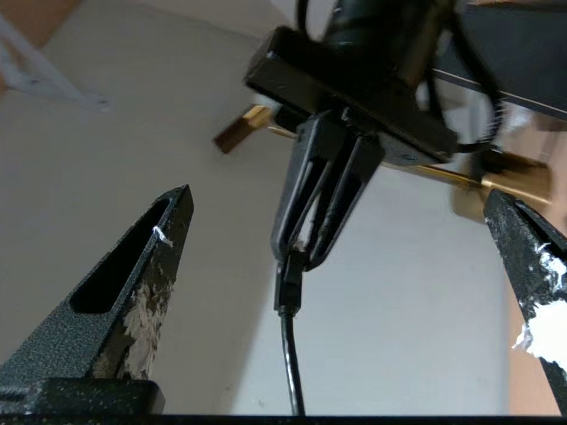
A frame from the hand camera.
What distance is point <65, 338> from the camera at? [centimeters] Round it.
7 cm

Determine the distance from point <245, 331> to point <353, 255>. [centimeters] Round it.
21 cm

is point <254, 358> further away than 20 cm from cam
Yep

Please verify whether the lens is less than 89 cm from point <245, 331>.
Yep

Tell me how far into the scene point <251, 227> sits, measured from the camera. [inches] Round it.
25 in

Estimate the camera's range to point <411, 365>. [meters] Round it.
0.56 m

